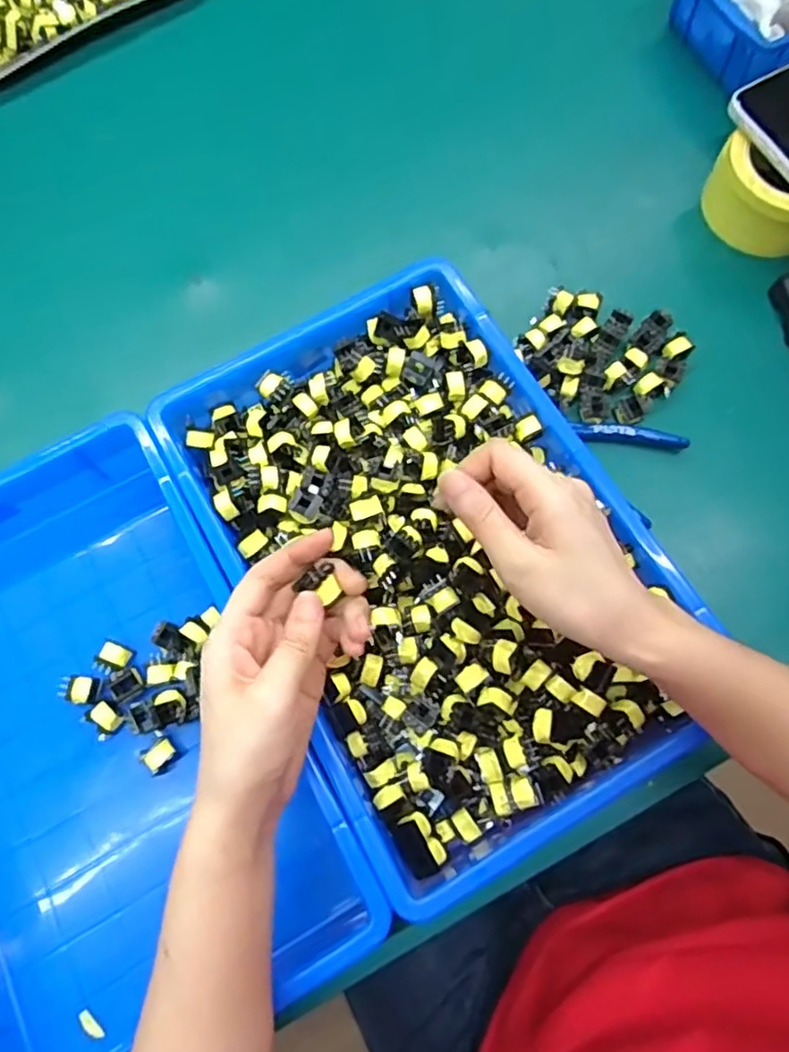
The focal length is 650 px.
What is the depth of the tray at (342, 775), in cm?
44.0
